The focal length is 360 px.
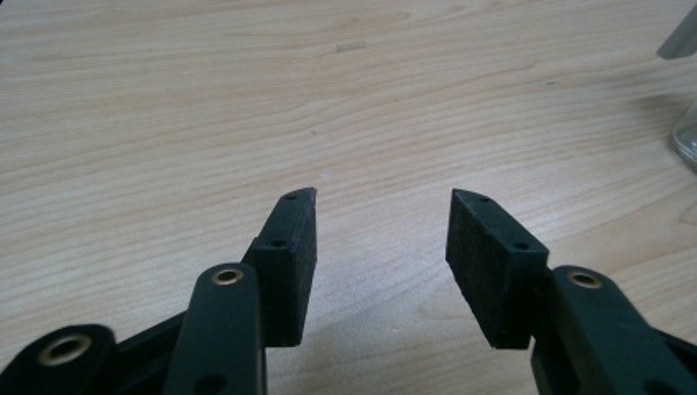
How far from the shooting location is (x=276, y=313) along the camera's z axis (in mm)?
81

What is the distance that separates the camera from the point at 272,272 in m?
0.08

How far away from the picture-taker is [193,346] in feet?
0.17

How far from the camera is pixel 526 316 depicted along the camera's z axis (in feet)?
0.25

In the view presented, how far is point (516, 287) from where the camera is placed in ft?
0.24

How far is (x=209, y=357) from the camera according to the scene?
0.05 metres

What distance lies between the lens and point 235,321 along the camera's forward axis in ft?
0.19
